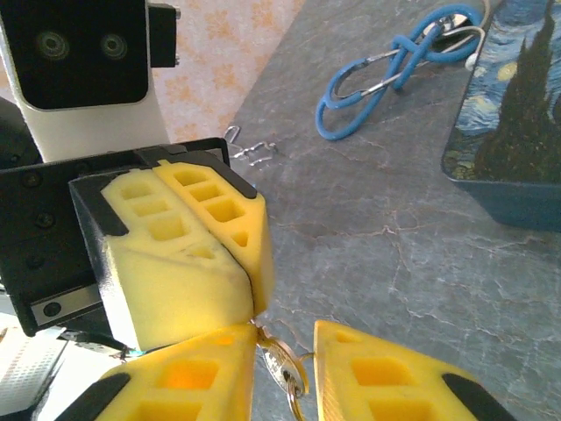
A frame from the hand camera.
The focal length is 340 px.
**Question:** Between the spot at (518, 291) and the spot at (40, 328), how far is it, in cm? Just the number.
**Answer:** 25.0

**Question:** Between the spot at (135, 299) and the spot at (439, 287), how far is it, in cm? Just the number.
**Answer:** 21.8

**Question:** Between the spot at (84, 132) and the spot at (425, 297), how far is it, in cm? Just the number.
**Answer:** 23.4

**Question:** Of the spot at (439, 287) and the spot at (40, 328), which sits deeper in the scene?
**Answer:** spot at (439, 287)

